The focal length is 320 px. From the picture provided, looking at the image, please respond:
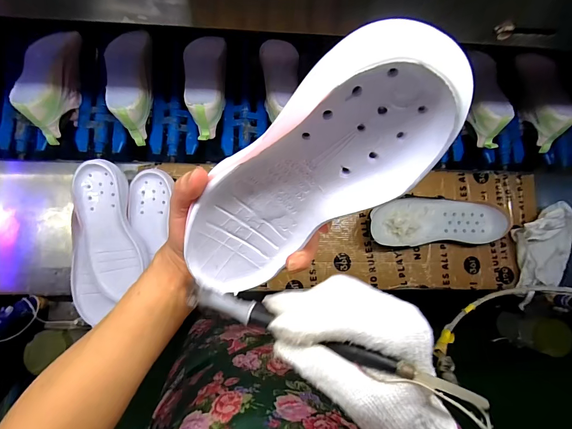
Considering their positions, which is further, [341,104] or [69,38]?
[69,38]

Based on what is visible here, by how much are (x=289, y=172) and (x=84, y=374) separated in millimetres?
224

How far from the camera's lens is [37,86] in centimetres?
53.3

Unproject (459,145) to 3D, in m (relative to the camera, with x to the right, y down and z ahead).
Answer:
(0.364, -0.145, 0.670)

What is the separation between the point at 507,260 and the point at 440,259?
5.26 inches

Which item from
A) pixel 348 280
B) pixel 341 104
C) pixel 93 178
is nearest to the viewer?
pixel 341 104

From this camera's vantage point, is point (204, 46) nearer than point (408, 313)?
No

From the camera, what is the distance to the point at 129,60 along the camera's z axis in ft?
1.858

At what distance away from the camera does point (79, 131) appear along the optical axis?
0.608 metres

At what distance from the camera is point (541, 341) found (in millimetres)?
659

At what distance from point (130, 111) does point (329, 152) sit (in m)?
0.479

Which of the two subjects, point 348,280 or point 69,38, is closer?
point 348,280

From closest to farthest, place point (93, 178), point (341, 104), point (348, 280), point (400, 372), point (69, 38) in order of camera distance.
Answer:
point (341, 104), point (400, 372), point (348, 280), point (93, 178), point (69, 38)

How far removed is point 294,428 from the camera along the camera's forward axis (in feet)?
1.012

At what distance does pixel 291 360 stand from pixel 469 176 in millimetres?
589

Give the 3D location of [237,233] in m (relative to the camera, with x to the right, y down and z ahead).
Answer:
(-0.038, 0.015, 0.249)

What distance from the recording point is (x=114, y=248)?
0.528 metres

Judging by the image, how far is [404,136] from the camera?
0.170m

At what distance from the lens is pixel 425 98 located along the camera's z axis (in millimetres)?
152

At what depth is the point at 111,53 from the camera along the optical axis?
57.3cm

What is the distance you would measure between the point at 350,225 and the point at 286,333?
43.5 centimetres

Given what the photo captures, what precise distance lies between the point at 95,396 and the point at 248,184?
0.210 metres

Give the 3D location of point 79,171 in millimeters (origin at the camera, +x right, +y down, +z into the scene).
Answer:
(-321, -67, 497)
